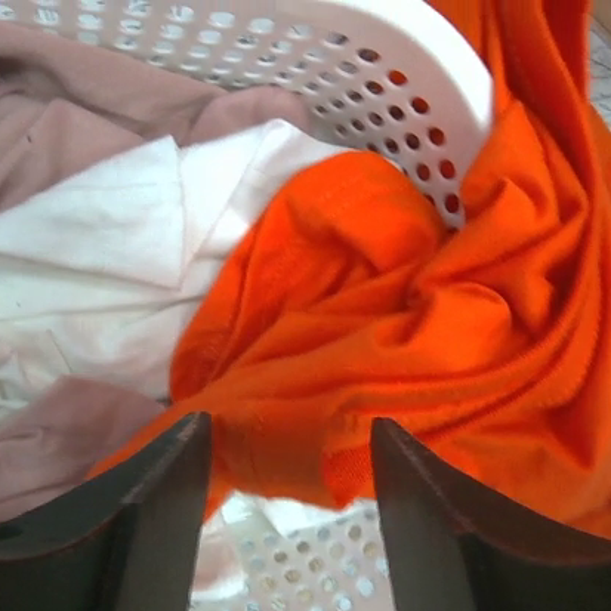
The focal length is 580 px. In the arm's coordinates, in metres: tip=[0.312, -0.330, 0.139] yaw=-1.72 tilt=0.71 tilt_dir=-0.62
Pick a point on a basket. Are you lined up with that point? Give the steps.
Basket: pixel (392, 85)
Where the gripper would land if it went straight down: (275, 416)
Gap right in the picture ≈ 0.053 m
Gap up in the picture ≈ 0.094 m
Picture right, in the arm's axes = (cos(yaw), sin(yaw)) = (cos(-1.72), sin(-1.72)) = (-0.149, -0.989)
Picture up, in the arm's axes = (-sin(yaw), cos(yaw)) = (0.989, -0.149)
Move = gap right · picture right + gap up · picture up = 0.053 · (-0.149, -0.989) + 0.094 · (0.989, -0.149) = (0.085, -0.066) m
New position = tip + move = (0.312, -0.330) + (0.085, -0.066) = (0.397, -0.396) m
Distance to move = √(0.085² + (-0.066)²) = 0.108 m
Lined up (within 0.02 m)? 0.108 ≥ 0.02, so no
